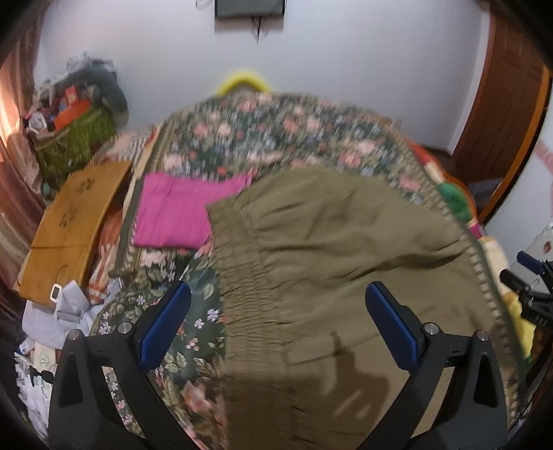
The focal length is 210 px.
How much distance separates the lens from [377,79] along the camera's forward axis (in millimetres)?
1181

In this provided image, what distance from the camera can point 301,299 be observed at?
8.32 inches

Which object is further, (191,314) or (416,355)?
(191,314)

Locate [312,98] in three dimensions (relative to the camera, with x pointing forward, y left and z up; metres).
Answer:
(0.666, -0.126, 0.449)

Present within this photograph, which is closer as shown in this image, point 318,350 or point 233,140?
point 318,350

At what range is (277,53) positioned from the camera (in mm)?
1021

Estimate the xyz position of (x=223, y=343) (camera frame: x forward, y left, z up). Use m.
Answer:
(0.183, 0.054, -0.120)

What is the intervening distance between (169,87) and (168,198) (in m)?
1.191

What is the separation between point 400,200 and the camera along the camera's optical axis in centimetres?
35.2

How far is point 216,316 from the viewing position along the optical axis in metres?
0.210

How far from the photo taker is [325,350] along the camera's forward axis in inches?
6.28

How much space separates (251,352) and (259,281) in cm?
7.9

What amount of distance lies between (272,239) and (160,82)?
1.426m

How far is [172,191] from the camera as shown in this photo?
1.300ft

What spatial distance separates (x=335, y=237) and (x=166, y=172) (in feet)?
1.302

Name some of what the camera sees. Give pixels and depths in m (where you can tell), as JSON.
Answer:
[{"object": "folded pink garment", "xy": [176, 214], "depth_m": 0.371}, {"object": "flowered bedspread", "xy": [262, 138], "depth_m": 0.552}, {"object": "yellow-brown board", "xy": [69, 221]}, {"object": "olive pants", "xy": [331, 263], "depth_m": 0.242}, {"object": "floral bedspread", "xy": [242, 138], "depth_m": 0.546}, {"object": "cluttered green basket", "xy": [76, 138]}]

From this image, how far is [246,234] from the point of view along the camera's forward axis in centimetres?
27.6

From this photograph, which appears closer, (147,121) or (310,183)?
(310,183)
